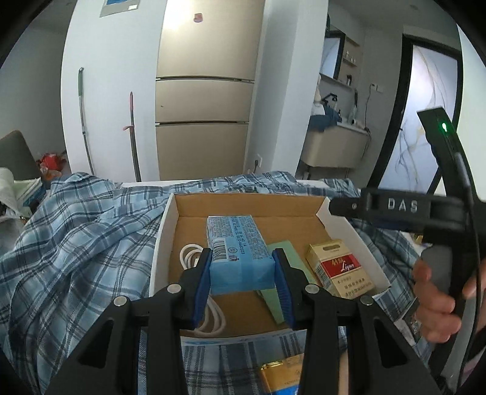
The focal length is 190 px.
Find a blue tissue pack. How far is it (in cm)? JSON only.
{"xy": [242, 263], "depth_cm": 10.6}
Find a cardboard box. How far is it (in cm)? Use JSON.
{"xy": [301, 220], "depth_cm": 29.3}
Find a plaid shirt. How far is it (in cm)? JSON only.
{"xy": [95, 225], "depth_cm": 20.1}
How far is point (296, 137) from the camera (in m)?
1.25
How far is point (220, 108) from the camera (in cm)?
90.7
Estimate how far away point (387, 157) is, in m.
1.46
